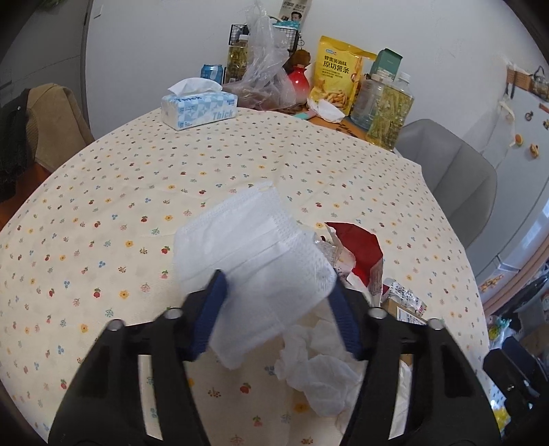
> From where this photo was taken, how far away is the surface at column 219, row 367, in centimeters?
10.5 centimeters
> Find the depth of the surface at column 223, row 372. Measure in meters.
0.103 meters
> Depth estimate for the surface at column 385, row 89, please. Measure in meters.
0.411 meters
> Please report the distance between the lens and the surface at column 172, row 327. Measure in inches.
2.5 inches
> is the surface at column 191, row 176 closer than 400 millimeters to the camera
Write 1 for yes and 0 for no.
1
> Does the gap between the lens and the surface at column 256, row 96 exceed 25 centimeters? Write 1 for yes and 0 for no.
1
